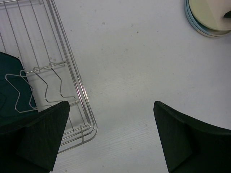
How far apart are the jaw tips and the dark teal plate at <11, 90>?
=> 9.9 inches
